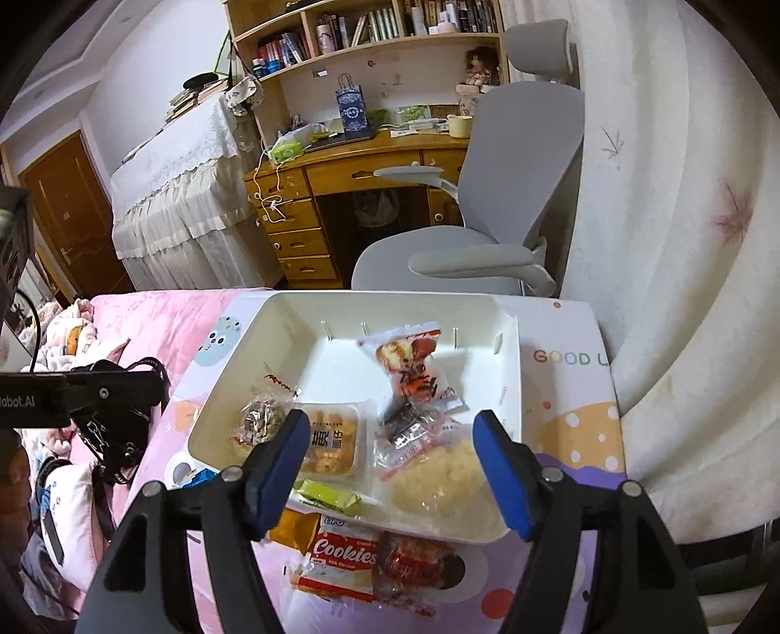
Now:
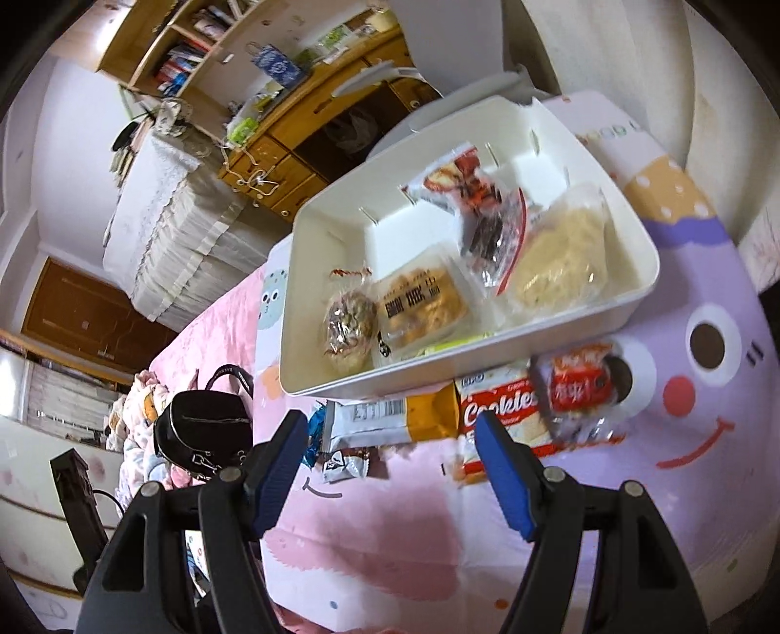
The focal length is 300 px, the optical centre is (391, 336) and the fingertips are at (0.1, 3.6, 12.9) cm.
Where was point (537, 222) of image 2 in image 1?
[448, 431]
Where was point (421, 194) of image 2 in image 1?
[371, 356]
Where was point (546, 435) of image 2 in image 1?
[370, 588]
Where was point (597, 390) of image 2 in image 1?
[422, 577]
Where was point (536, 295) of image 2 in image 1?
[403, 501]
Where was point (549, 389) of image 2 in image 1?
[388, 559]
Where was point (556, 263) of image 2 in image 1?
[428, 490]
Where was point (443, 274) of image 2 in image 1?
[351, 433]
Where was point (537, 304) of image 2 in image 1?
[401, 508]
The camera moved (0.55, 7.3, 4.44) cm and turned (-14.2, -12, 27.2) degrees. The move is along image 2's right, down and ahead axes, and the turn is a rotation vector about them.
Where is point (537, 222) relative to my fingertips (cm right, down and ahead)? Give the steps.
In image 1: (448, 431)
Lens distortion: too large to triangulate
Depth ≈ 18.6 cm
Right of the camera ≈ 10.6 cm
Down from the camera ≈ -8.2 cm
Offset = (right, down, depth) − fingertips = (10.6, -8.2, 18.6) − (0.1, 3.6, 12.9) = (10.5, -11.8, 5.7) cm
Between the fingers? no
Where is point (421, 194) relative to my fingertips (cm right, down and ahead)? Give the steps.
In image 1: (371, 356)
Lens distortion: too large to triangulate
Depth ≈ 27.4 cm
Right of the camera ≈ 3.0 cm
Down from the camera ≈ -14.2 cm
Offset = (right, down, depth) − fingertips = (3.0, -14.2, 27.4) − (0.1, 3.6, 12.9) = (2.9, -17.8, 14.5) cm
Between the fingers? no
